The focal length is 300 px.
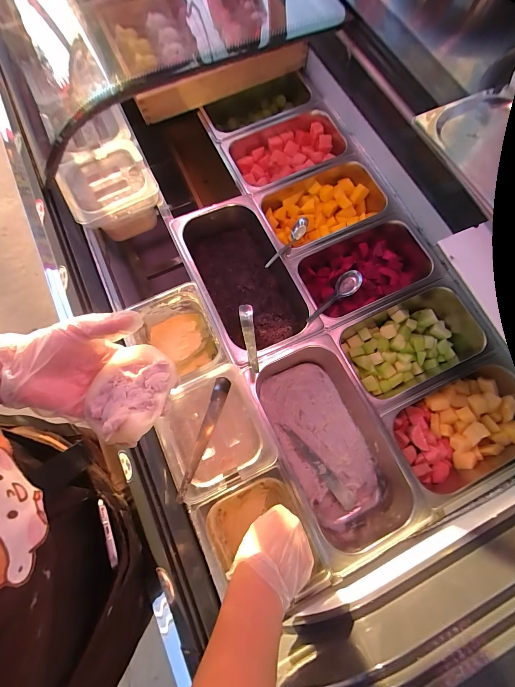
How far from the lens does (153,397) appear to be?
29.8cm

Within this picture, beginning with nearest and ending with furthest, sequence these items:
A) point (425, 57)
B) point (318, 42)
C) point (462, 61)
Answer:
point (318, 42)
point (425, 57)
point (462, 61)

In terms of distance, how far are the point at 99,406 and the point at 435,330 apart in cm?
60.4

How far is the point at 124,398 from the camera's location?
0.978 ft

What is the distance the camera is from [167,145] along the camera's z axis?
0.880 meters

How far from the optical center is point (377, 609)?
1.226ft

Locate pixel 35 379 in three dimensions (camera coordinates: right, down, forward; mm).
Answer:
(-216, 35, 294)

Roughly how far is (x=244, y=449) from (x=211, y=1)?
1.261 meters

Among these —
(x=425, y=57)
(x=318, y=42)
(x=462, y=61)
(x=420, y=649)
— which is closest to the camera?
(x=420, y=649)

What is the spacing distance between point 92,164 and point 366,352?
0.681 m

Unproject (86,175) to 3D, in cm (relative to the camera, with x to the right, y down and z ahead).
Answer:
(-35.4, -34.8, 62.7)

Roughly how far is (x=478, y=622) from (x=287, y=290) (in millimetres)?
537

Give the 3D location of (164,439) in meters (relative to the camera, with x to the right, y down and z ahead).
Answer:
(-0.147, 0.151, 0.477)

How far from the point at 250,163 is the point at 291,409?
0.593m

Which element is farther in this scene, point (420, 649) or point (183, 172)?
point (183, 172)

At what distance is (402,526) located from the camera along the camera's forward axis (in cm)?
44.6

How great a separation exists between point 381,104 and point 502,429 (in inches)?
28.18

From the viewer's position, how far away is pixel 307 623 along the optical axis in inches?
15.55

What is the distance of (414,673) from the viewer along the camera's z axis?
0.294 meters

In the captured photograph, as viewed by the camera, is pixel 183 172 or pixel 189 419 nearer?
pixel 189 419

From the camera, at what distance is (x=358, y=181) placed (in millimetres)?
686

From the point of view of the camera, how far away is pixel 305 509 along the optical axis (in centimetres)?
45.9

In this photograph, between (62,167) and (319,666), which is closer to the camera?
(319,666)
